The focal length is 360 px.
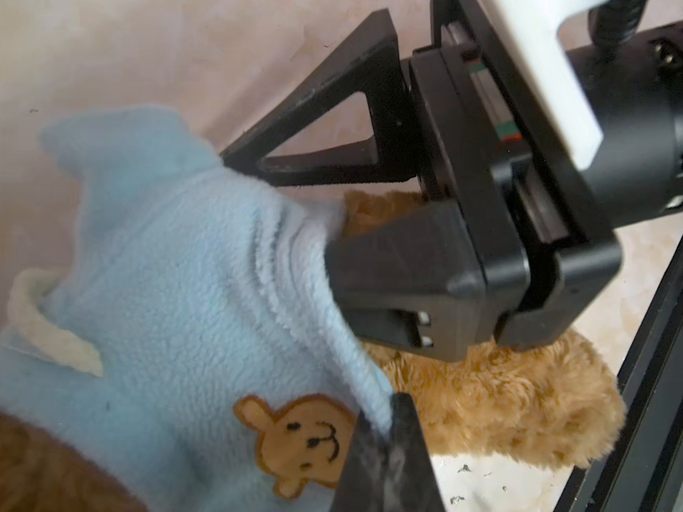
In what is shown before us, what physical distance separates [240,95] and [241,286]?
0.16 m

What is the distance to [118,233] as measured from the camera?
0.331 feet

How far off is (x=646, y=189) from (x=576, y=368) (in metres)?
0.05

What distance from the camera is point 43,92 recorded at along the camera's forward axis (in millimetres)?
207

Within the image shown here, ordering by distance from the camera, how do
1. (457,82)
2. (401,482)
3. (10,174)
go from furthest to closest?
(10,174) → (457,82) → (401,482)

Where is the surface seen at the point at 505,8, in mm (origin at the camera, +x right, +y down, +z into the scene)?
(34, -47, 65)

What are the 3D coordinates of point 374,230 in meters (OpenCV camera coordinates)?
(0.008, -0.006, 0.085)

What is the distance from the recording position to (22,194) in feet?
0.66

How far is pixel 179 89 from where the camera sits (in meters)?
0.21

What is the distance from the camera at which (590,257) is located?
6.7cm

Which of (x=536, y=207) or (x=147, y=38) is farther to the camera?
(x=147, y=38)

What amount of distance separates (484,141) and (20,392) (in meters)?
0.12

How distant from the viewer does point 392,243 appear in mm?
82

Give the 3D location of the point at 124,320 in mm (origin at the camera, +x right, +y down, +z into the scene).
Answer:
(-54, 14, 100)

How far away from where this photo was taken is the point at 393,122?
128 millimetres

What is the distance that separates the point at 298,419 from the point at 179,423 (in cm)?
3.1

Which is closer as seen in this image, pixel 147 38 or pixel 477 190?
pixel 477 190

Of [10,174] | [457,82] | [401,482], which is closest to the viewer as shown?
[401,482]

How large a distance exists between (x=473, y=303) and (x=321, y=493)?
2.78 inches

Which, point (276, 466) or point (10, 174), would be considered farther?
point (10, 174)

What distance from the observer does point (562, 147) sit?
2.99 inches

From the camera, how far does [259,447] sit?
4.08 inches
